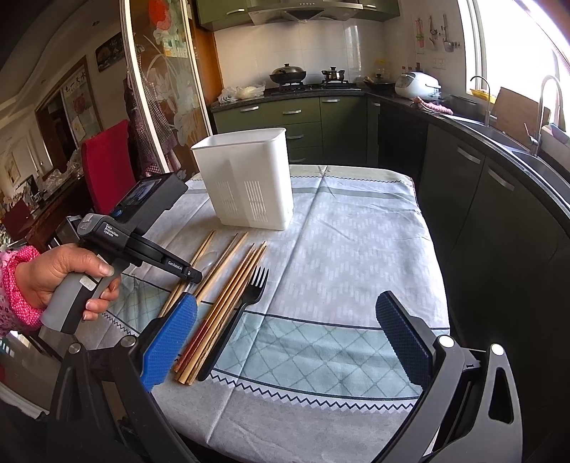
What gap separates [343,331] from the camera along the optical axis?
0.225m

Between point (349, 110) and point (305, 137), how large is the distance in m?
0.449

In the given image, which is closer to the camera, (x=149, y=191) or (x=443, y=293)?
(x=149, y=191)

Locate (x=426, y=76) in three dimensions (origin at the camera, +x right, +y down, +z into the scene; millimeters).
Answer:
(970, -1078, 948)

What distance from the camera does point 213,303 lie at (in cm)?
27.5

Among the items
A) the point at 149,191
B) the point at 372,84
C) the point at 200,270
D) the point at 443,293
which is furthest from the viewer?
the point at 372,84

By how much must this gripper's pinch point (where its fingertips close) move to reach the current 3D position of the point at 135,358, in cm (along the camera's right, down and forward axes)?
(-5.8, 1.1, -6.9)

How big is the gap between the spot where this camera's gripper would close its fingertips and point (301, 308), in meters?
0.139

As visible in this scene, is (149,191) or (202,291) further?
(202,291)

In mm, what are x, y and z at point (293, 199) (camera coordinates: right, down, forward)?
(21, -71, 436)

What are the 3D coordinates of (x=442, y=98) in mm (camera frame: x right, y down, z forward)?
(1082, -933, 972)

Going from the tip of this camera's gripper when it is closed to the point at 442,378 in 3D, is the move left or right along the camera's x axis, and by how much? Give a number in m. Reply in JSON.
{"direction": "right", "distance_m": 0.050}

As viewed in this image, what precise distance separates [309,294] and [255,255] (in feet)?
0.354

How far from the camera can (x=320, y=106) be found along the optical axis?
5.001 feet

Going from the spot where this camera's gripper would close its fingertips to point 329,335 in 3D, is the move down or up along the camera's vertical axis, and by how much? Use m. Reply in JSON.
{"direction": "down", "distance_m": 0.076}

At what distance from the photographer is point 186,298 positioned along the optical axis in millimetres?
102

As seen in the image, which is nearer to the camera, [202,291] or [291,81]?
[202,291]

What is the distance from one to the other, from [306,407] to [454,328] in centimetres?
94.1

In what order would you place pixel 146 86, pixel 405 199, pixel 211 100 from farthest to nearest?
pixel 211 100 > pixel 146 86 > pixel 405 199

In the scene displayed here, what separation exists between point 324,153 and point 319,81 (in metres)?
0.829

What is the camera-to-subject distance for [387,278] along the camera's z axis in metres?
0.268

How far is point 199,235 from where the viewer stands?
1.286 feet

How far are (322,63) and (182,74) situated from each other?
1383mm

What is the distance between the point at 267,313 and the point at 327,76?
203.6cm

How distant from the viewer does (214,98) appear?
5.509 ft

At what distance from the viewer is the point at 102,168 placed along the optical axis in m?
0.785

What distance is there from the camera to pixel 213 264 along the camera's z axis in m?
0.332
